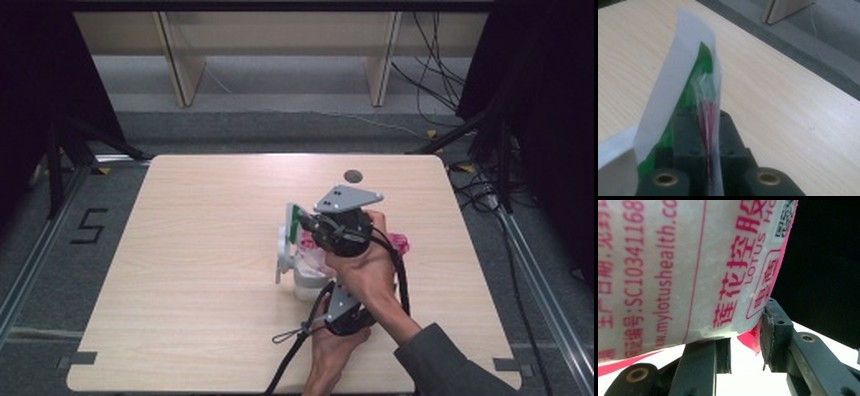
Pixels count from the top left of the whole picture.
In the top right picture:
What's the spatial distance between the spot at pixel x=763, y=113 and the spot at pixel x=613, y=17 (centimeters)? 30.3 cm.
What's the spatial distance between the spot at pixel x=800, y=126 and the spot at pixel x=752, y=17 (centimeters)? 157.2 cm.
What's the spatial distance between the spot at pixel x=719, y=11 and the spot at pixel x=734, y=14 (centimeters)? 9.4 cm.
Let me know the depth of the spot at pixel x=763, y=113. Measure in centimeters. 42.3 cm.
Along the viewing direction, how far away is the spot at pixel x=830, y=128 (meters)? 0.436 m.
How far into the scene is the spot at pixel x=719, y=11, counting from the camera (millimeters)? 1870 mm.
